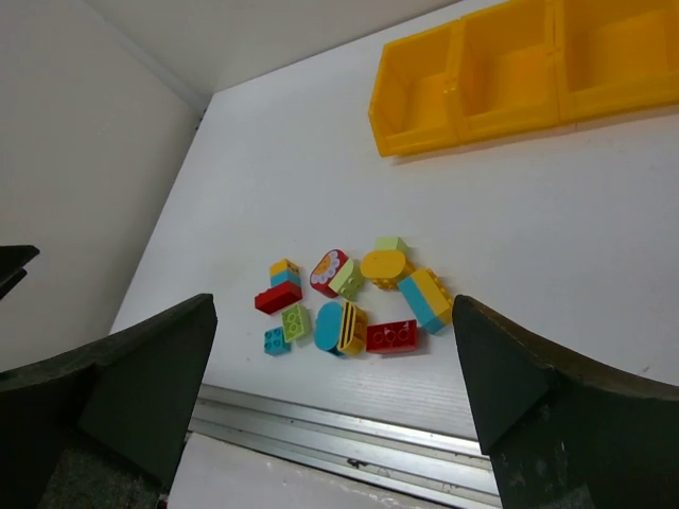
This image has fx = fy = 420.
If the camera image were mistakenly flipped horizontally, would the red lego at pixel [397, 336] appear to the left or right of the gripper?
Answer: Left.
If the image were rotated 90 degrees clockwise, would the red lego at pixel [397, 336] be above or below the light green lego at pixel [295, 317]?
Answer: Below.
Which answer, left or right, is the mistaken side of the gripper where the light green lego at pixel [295, 317] sits in the camera view?
Answer: Right.
